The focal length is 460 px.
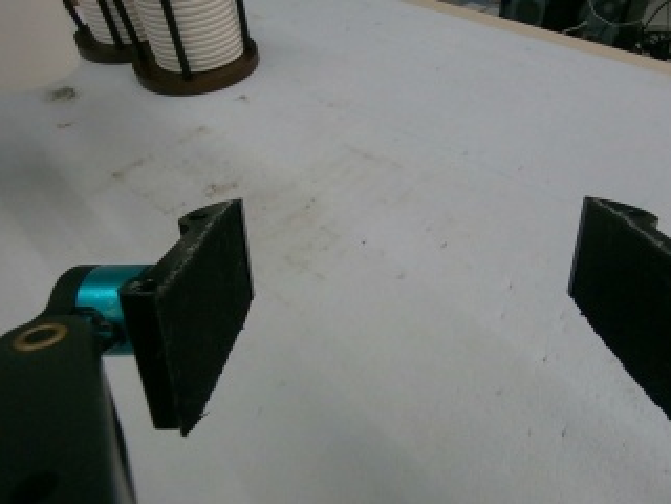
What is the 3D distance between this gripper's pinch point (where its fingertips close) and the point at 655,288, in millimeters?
52

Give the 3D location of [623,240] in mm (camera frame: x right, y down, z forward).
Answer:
(59, -2, 88)

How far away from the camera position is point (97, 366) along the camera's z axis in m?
0.064

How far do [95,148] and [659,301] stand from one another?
364mm

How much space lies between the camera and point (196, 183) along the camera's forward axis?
1.002 ft

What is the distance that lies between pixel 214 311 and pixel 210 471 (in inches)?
4.65

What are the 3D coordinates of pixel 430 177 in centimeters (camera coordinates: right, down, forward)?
(6.2, -4.8, 29.0)

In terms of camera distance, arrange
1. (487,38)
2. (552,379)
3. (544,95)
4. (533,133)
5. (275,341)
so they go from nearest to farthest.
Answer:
1. (552,379)
2. (275,341)
3. (533,133)
4. (544,95)
5. (487,38)

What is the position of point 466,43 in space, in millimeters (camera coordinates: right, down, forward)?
(124, -197, 419)

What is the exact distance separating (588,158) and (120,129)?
0.339m

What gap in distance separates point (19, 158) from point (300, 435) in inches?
11.70

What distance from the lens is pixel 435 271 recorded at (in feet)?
0.777

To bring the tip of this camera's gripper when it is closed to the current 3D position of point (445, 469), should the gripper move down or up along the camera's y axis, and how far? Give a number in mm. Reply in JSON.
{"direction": "down", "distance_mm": 77}

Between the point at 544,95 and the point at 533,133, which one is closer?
the point at 533,133

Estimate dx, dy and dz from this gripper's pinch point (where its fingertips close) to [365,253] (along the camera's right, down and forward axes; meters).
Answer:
(-0.001, -0.006, 0.139)

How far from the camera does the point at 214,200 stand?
291mm

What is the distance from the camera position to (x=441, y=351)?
8.07 inches

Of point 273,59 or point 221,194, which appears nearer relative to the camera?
point 221,194

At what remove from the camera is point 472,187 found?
0.915 feet

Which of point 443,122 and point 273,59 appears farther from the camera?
point 273,59

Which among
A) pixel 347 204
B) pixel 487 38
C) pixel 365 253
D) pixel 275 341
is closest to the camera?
pixel 275 341

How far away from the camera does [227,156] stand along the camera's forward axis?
32.4 cm

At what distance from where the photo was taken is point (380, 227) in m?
0.262

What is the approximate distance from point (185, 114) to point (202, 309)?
31.9 centimetres

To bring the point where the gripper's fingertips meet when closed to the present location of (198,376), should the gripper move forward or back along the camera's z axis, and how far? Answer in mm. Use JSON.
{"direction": "back", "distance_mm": 28}

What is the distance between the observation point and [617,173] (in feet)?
0.910

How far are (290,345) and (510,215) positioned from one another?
0.146 m
